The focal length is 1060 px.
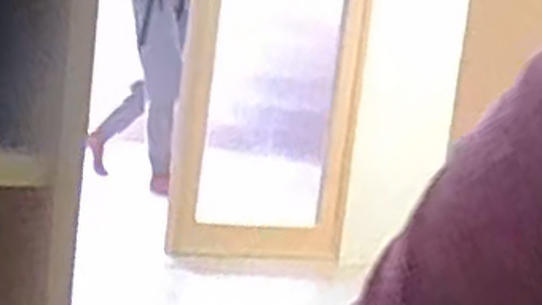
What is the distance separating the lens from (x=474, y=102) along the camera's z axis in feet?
7.356

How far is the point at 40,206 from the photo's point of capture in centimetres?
75.3

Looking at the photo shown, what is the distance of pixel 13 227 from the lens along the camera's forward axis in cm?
75.6

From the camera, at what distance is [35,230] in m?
0.768

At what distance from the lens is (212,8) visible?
2.942m
